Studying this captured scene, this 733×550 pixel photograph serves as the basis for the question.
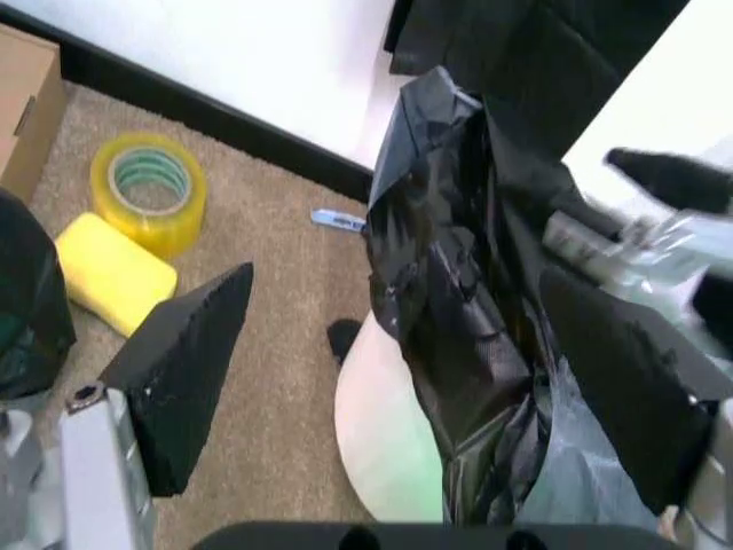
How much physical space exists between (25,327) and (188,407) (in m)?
0.30

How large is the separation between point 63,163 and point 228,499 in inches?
14.22

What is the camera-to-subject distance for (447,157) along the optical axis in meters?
0.30

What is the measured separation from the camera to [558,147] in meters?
0.53

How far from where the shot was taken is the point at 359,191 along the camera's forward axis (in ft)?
2.11

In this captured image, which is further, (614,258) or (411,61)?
(411,61)

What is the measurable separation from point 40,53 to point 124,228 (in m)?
0.19

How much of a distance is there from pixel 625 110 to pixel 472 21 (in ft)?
0.98

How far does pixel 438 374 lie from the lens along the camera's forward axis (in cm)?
24.5

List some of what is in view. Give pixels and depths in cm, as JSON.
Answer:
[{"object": "bag", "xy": [452, 309], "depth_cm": 23.8}]

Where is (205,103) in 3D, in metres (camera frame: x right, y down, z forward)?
(-0.228, -0.190, 0.533)

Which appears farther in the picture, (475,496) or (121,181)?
(121,181)

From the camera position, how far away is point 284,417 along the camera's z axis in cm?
43.9

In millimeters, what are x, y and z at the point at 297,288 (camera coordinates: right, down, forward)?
(-93, 9, 522)

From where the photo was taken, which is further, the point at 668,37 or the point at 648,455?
the point at 668,37

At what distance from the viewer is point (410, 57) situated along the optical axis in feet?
1.51

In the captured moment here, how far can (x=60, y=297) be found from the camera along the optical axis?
0.32 m

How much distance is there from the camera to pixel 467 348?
0.746 ft
